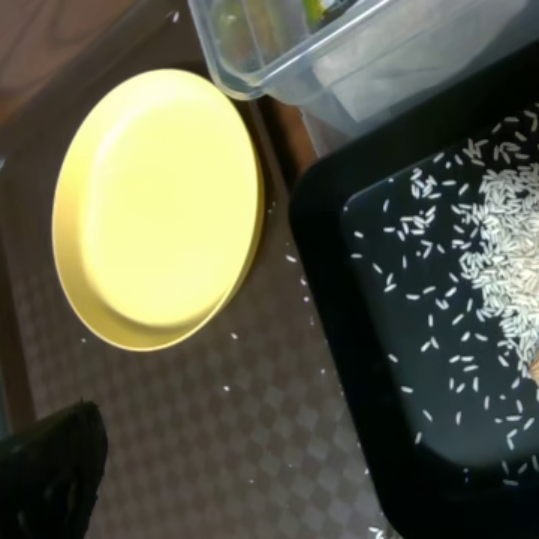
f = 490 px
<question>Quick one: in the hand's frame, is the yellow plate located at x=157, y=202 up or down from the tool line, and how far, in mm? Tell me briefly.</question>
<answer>The gripper should go 26mm down.</answer>
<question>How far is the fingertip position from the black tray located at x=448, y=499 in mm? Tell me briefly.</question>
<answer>Distance from the fingertips to the black tray: 172mm.</answer>
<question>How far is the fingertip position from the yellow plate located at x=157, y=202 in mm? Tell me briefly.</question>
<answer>Distance from the fingertips to the yellow plate: 279mm.</answer>
